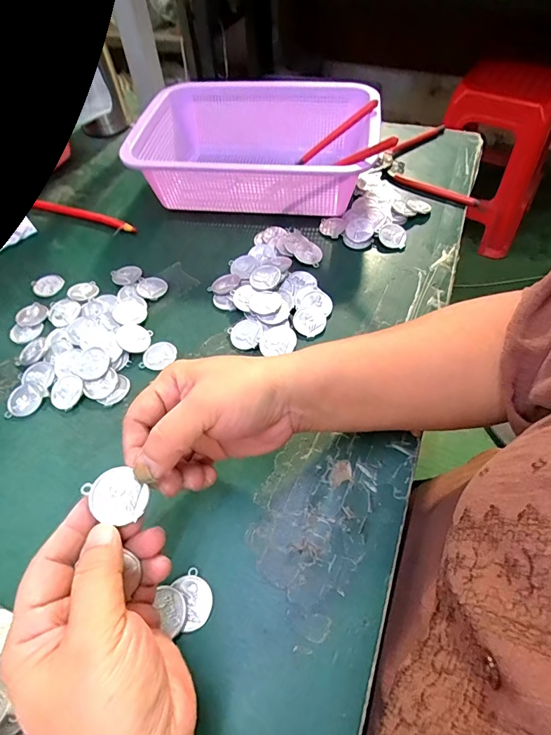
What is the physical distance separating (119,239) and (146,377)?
194mm

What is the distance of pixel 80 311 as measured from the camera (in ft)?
1.261

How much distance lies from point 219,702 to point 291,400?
0.169 meters

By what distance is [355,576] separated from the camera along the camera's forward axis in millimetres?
256

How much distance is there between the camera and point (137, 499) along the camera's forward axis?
0.221 m

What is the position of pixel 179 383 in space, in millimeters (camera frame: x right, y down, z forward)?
(-57, 9, 244)

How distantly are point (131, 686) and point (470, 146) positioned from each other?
62.5 centimetres

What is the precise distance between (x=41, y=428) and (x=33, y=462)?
2.8 centimetres

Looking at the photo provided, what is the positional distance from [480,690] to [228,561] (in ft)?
0.498

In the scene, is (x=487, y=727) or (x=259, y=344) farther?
(x=259, y=344)

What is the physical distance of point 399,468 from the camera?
29.5cm

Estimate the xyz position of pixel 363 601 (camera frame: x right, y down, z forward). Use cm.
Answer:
(5.3, 14.1, 24.8)

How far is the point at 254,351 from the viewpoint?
35.7 cm

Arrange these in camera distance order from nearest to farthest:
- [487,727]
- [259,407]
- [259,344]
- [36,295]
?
1. [487,727]
2. [259,407]
3. [259,344]
4. [36,295]

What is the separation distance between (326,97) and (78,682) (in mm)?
560

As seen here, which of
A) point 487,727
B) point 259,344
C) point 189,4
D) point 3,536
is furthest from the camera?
point 189,4

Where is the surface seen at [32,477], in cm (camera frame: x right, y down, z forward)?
(-18.2, 8.3, 30.6)

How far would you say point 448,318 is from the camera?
28.1 cm

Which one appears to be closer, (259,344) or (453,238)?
(259,344)

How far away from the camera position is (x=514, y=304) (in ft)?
0.921

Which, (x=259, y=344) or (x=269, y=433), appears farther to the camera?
(x=259, y=344)

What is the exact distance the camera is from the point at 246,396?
22.6cm

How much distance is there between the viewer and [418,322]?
288mm
